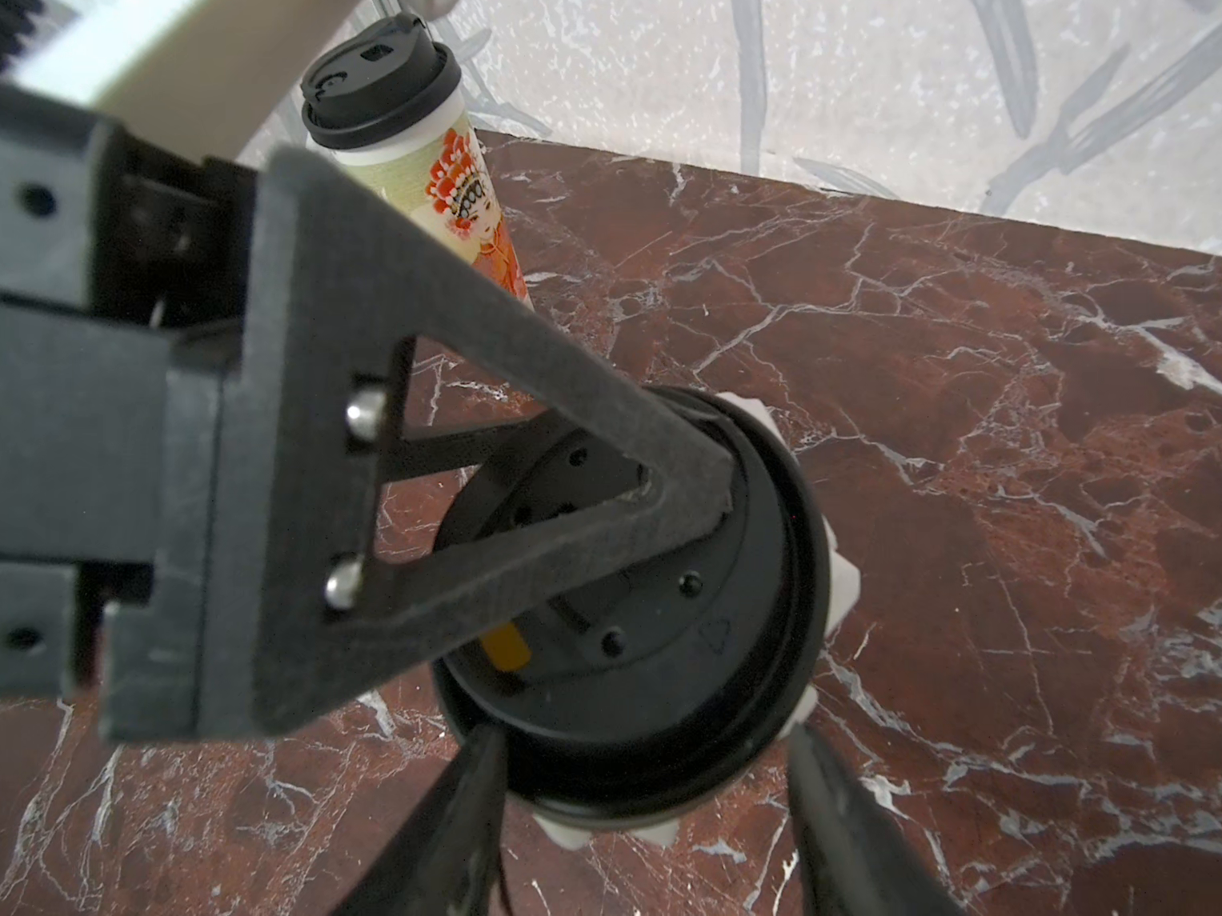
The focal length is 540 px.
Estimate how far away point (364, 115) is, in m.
0.281
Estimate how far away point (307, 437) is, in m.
0.063
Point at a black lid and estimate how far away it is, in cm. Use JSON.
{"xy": [386, 78], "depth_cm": 27.7}
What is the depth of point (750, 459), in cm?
11.9
